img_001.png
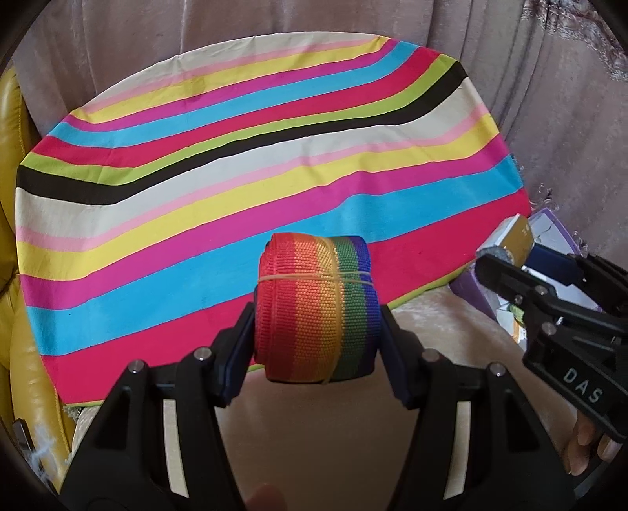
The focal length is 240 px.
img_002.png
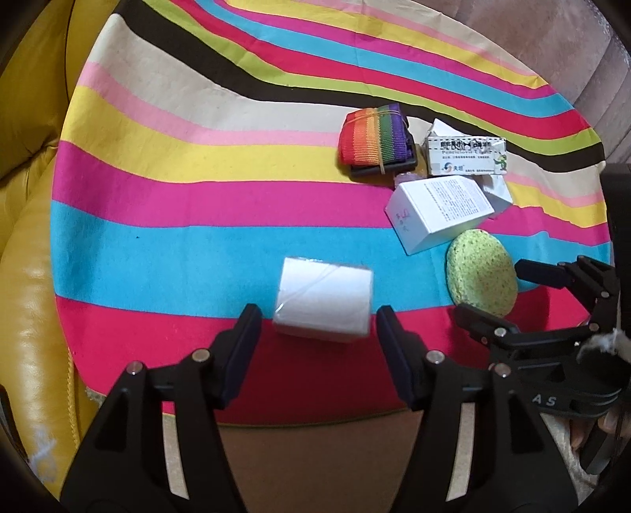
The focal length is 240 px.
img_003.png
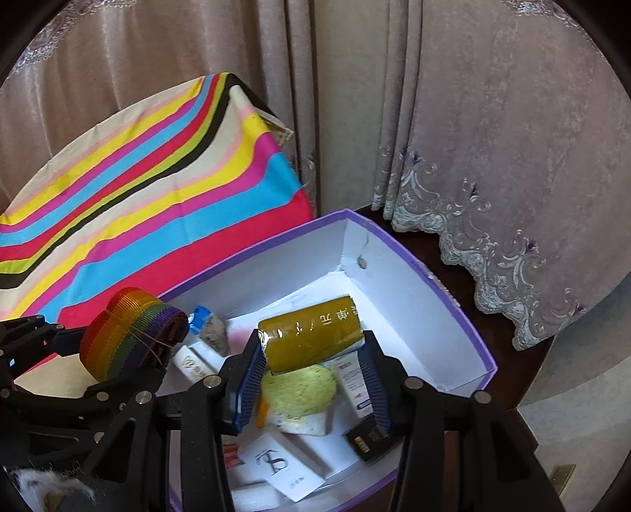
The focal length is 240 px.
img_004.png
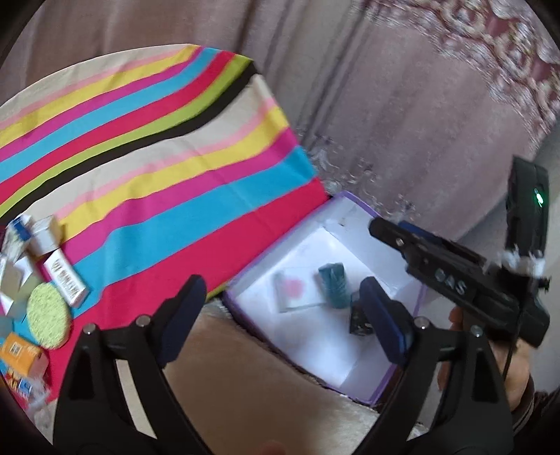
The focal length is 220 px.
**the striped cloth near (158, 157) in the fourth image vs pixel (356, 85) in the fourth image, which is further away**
pixel (356, 85) in the fourth image

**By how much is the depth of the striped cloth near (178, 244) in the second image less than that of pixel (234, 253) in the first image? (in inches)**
3.8 inches

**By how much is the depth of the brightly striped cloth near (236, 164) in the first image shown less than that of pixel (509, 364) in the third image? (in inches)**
13.4 inches

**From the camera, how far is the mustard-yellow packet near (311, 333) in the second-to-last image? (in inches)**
roughly 4.0 inches

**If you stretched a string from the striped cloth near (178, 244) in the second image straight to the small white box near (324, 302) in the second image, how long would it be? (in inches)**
roughly 4.5 inches

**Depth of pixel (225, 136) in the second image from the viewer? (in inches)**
roughly 7.9 inches

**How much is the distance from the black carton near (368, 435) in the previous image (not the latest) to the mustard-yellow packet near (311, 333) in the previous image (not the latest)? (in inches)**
roughly 6.9 inches

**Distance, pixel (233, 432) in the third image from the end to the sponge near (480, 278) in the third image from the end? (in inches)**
roughly 7.8 inches

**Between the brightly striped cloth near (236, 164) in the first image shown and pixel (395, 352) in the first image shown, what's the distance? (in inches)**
roughly 13.2 inches

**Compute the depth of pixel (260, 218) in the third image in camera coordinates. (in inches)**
roughly 11.5 inches

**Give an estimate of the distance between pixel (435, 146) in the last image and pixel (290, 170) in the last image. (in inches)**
roughly 29.0 inches

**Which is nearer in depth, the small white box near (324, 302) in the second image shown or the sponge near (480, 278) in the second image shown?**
the small white box

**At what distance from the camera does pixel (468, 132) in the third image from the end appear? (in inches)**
roughly 11.2 inches

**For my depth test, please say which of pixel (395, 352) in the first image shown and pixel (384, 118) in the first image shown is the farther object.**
pixel (384, 118) in the first image shown

